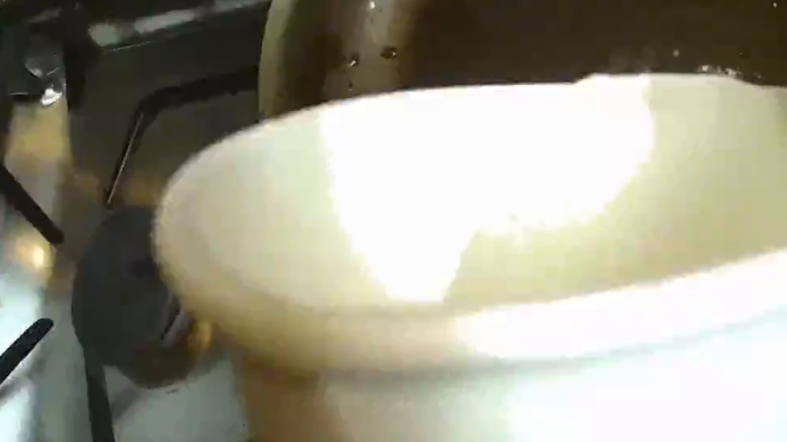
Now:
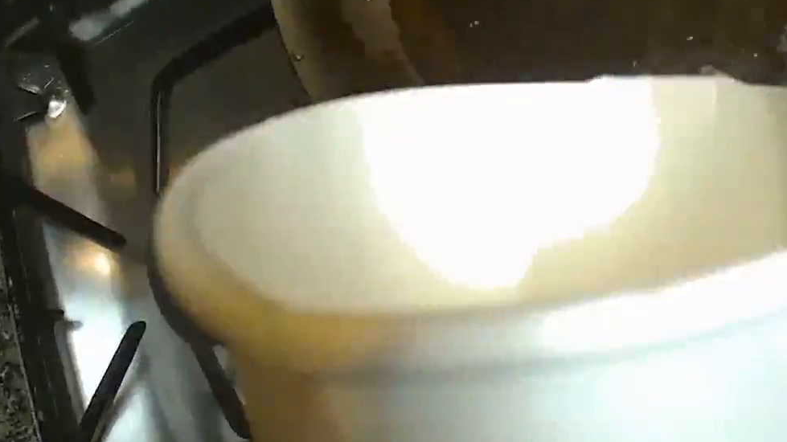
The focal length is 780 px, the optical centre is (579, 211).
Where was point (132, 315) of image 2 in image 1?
[43, 311]
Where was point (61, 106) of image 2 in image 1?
[55, 96]
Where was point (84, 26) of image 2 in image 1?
[103, 31]
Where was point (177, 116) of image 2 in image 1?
[151, 140]
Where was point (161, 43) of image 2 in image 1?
[162, 69]
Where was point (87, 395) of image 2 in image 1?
out of view
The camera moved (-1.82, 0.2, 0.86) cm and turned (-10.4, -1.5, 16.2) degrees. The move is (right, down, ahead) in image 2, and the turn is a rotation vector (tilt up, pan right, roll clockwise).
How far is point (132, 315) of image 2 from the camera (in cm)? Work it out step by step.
Match in image 1: (43, 311)
Lens distortion: too large to triangulate
Estimated depth ~ 33.9 cm
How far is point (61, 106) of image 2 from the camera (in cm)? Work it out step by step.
Match in image 1: (55, 96)
Lens distortion: too large to triangulate
Estimated depth ~ 35.3 cm
